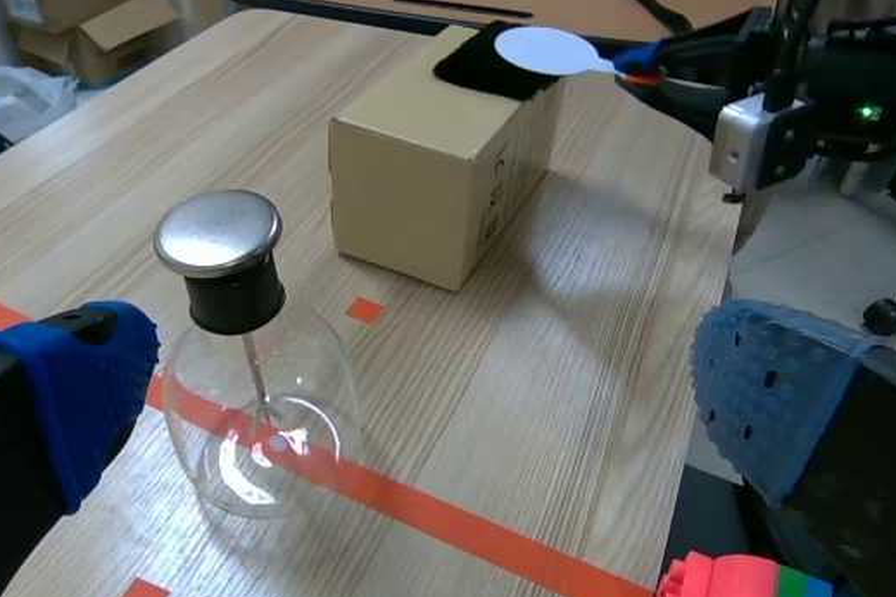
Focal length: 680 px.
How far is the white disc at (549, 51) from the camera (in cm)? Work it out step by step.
Physical size ≈ 7.8 cm
Opposite edges: (494, 42), (608, 61)
Apparent size = √((608 − 494)² + (61 − 42)²) = 116 px
Distance = focal length × physical size / apparent size = 680 × 7.8 / 116 = 45.7 cm
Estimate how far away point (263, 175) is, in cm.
56.2
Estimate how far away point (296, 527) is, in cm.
33.6
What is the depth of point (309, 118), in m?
0.629
